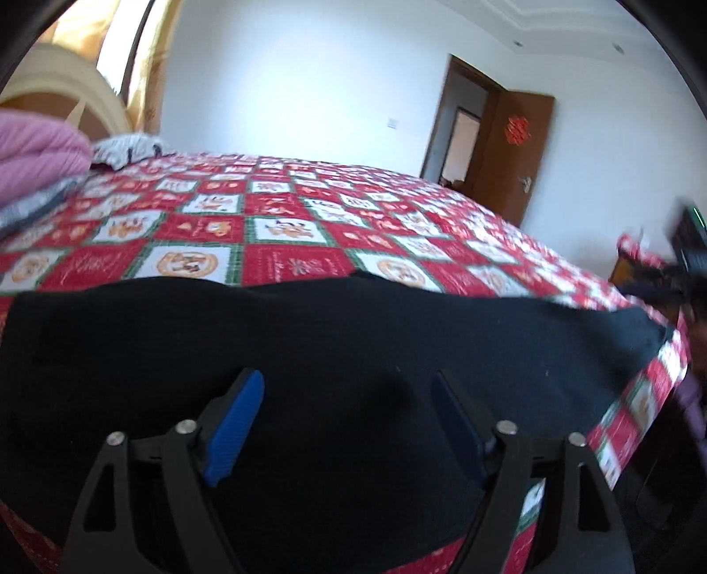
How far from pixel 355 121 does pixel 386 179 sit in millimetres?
1349

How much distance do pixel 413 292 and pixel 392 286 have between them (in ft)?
0.055

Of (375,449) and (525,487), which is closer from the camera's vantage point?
(525,487)

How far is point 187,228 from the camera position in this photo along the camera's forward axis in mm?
245

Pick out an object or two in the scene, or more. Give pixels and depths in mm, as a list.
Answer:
- brown door [515, 150]: 2108 mm
- black pants [353, 353]: 134 mm
- bed [287, 230]: 294 mm

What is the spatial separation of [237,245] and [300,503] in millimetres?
217

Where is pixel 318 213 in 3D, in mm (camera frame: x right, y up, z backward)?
(-40, 132, -389)

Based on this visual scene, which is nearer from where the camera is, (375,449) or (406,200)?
(375,449)

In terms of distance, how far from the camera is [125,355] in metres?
0.090

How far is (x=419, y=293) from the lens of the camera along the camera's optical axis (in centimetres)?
18.7

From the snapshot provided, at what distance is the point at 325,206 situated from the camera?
442mm

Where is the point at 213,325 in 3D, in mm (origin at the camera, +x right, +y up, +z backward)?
(-63, -11, -118)

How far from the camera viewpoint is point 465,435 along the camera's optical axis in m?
0.070

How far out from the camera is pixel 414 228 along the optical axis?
0.475 m

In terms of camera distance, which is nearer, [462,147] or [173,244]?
[173,244]

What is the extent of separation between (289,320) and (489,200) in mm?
3135

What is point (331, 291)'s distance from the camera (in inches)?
6.40

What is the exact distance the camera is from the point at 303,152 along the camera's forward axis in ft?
6.801
